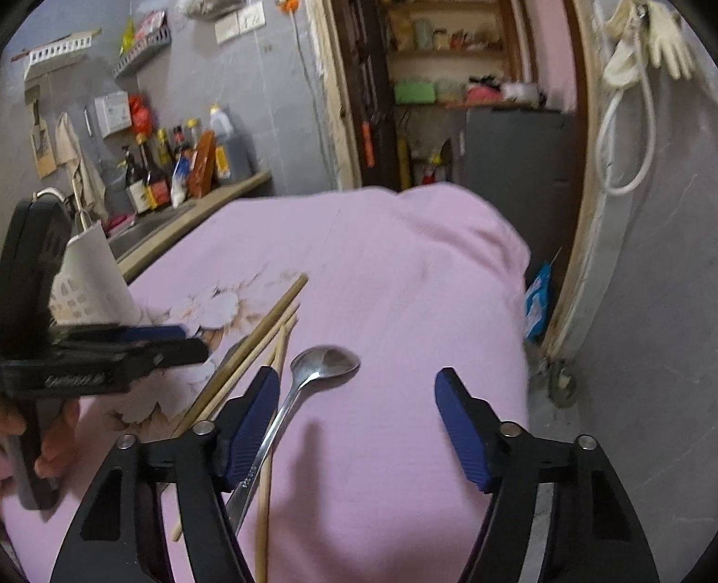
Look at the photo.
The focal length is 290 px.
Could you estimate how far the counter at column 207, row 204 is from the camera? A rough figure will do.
60 cm
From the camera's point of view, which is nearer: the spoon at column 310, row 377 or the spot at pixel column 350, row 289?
the spoon at column 310, row 377
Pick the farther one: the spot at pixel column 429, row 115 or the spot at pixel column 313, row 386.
the spot at pixel column 429, row 115
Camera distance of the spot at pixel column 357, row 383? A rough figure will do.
17 cm
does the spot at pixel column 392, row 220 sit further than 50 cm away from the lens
no
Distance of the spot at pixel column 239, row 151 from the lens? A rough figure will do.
70 cm
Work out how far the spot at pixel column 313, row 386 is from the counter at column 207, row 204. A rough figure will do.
61 cm
